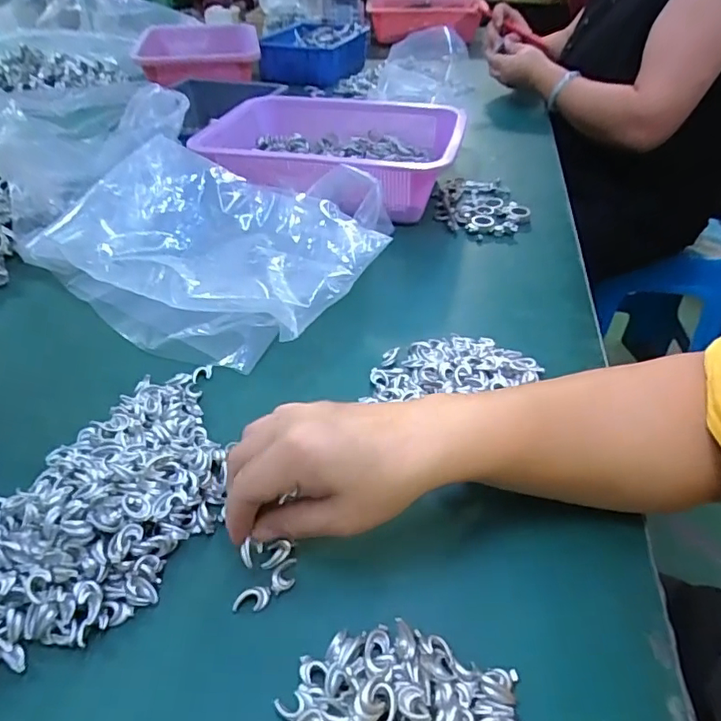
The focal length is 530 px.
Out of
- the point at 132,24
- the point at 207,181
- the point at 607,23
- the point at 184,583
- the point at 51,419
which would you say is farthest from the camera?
the point at 132,24

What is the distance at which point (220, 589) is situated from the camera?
286 mm

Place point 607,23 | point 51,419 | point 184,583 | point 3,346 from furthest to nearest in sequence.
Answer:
1. point 607,23
2. point 3,346
3. point 51,419
4. point 184,583

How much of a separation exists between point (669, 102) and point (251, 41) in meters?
0.839

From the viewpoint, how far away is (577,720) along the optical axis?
24.0 cm

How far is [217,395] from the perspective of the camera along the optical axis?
40.9 centimetres

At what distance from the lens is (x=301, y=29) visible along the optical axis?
111.4 cm

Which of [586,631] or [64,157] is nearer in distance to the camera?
[586,631]

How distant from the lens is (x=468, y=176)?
68.9cm

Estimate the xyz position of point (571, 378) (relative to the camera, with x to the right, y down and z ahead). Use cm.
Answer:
(12.9, 1.1, 32.3)

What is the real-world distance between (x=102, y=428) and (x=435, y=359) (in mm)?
239

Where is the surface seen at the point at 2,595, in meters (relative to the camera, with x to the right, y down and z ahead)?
(-0.182, 0.119, 0.269)

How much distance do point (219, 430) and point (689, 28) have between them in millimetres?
806

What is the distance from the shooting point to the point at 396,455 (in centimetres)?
26.3

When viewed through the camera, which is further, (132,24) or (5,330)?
(132,24)

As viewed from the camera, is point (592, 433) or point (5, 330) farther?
point (5, 330)

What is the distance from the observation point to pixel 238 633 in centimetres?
27.0

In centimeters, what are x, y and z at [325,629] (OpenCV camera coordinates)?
(-1.8, 13.7, 27.0)

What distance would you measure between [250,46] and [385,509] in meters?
1.197

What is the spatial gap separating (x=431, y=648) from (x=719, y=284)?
1118 mm

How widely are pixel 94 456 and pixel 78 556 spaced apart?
68mm

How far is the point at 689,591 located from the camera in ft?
1.337

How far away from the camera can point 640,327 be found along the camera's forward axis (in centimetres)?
146.6
